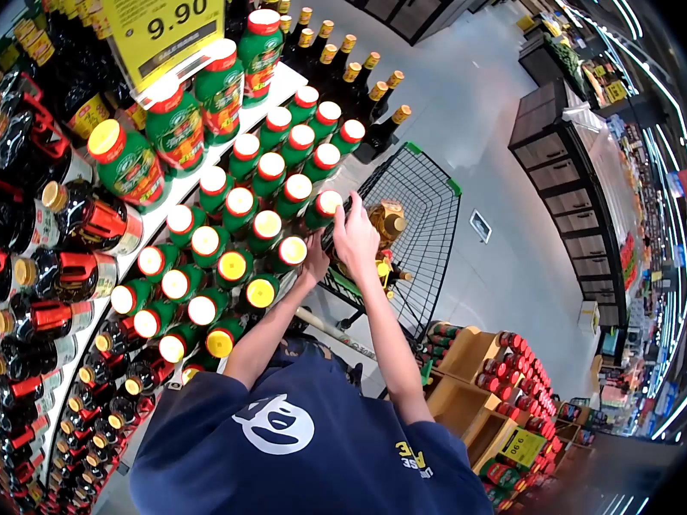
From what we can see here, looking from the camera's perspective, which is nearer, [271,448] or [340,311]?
[271,448]

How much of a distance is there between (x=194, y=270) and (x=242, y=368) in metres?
0.219

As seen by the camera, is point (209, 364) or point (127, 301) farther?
point (209, 364)

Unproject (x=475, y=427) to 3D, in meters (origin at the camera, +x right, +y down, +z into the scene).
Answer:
(0.648, 0.807, 0.960)

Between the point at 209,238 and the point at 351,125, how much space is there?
394mm

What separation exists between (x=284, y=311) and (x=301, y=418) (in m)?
0.282

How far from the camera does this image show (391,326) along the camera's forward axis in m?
0.448

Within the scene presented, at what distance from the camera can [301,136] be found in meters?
0.513

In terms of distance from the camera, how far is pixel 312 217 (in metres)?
0.561

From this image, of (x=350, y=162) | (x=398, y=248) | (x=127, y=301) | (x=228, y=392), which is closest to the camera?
(x=228, y=392)

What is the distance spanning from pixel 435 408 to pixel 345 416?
4.039ft

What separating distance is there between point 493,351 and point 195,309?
1464mm

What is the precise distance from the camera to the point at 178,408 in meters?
0.225

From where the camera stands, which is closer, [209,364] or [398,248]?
[209,364]

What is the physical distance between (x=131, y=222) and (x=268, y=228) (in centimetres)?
25.7

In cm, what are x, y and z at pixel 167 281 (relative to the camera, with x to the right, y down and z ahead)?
(-31.8, 4.4, 40.3)

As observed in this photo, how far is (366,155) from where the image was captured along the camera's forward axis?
2.867 ft

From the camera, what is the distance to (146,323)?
0.377 m

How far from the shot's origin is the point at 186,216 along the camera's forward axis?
423 mm

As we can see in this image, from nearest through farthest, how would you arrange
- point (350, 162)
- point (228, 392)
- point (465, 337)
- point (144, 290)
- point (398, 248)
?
point (228, 392)
point (144, 290)
point (350, 162)
point (398, 248)
point (465, 337)

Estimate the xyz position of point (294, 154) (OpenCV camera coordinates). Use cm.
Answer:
(-10.8, -23.1, 55.4)

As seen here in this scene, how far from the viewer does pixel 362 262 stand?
0.458 metres

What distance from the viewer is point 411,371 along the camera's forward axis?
42.1cm
